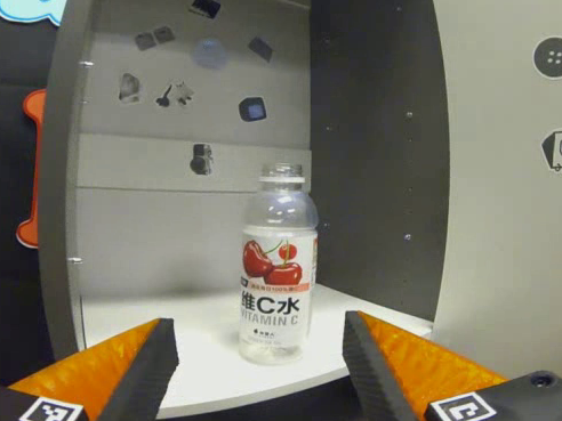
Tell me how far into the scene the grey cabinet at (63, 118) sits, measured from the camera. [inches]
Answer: roughly 6.0 inches
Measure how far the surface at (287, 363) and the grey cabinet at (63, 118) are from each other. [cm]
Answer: roughly 28.2 centimeters
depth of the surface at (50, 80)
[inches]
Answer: roughly 5.7 inches
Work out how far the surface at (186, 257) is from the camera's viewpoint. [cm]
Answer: roughly 49.3 centimeters
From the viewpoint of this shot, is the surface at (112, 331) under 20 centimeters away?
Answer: no
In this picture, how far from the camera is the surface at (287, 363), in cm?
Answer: roughly 30.4 centimeters
